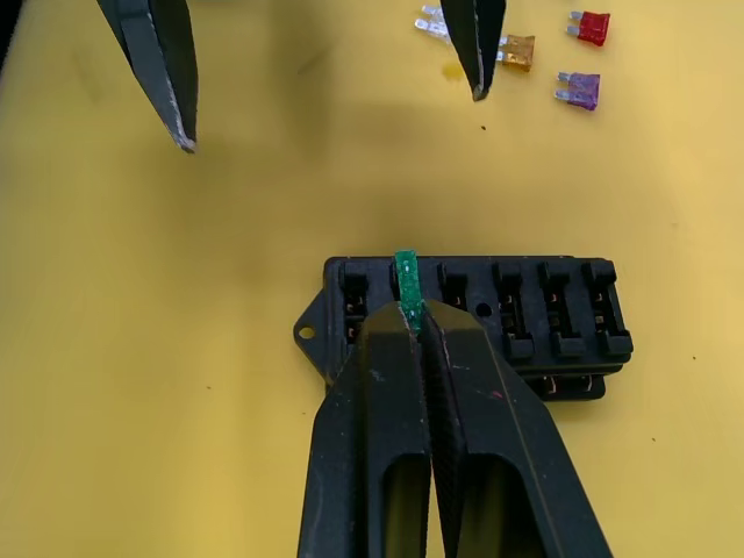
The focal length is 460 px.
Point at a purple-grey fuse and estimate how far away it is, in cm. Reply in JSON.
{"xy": [582, 93], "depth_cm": 20.0}
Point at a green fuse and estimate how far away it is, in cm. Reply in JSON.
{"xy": [407, 264], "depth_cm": 11.3}
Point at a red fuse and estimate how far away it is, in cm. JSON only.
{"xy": [593, 26], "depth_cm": 21.3}
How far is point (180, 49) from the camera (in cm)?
11.6
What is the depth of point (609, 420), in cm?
15.4
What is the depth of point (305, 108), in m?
0.18
